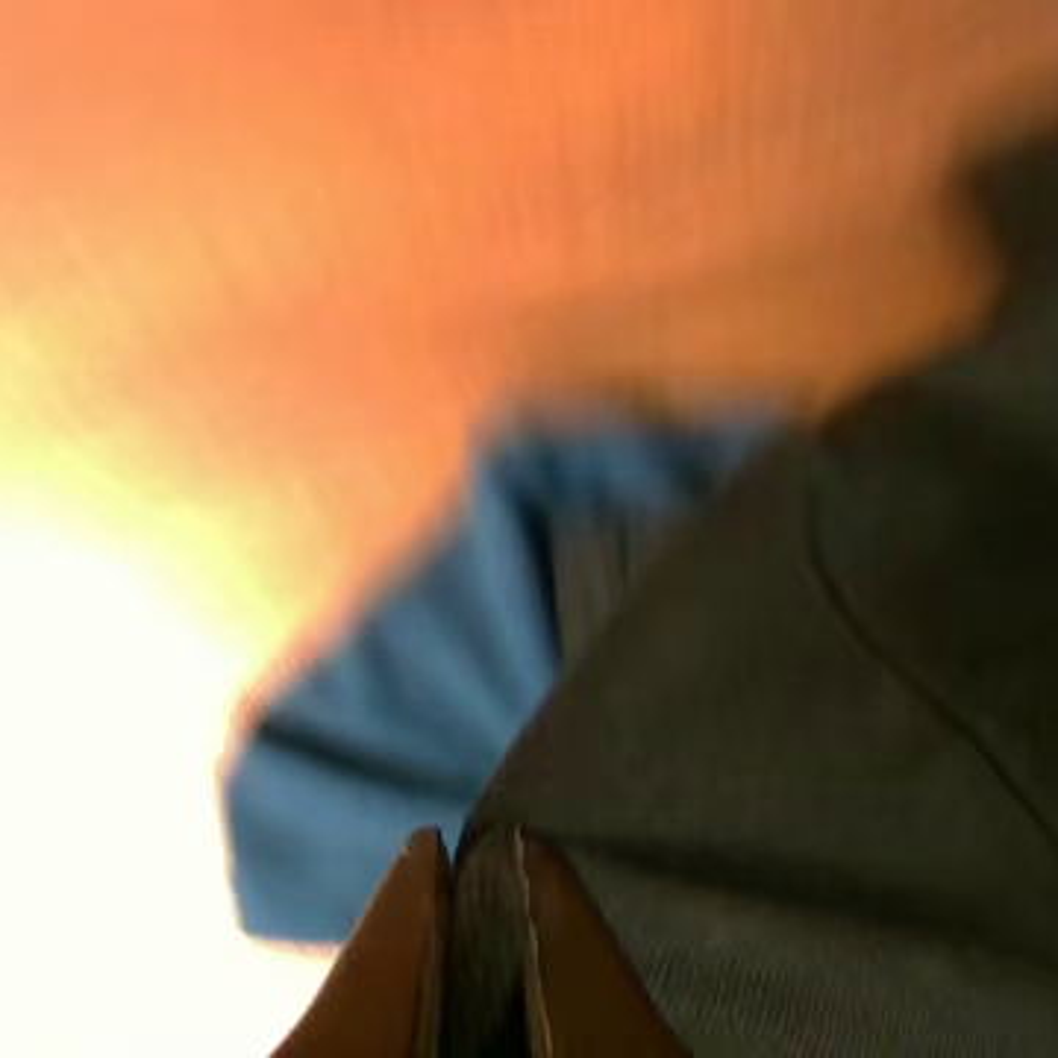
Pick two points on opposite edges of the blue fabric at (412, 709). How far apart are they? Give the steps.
True span ≈ 20.4 cm
Edge pixels: (241, 908), (658, 426)
Apparent span = √((658 - 241)² + (908 - 426)²) = 637 px
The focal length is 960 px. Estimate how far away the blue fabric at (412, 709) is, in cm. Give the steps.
Depth = focal length × true span / apparent span = 960 × 20.4 / 637 = 30.7 cm
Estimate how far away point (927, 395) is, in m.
0.28
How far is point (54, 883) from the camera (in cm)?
32.1
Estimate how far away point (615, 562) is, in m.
0.29
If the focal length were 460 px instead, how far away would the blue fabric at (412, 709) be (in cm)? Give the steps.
Depth = focal length × true span / apparent span = 460 × 20.4 / 637 = 14.7 cm
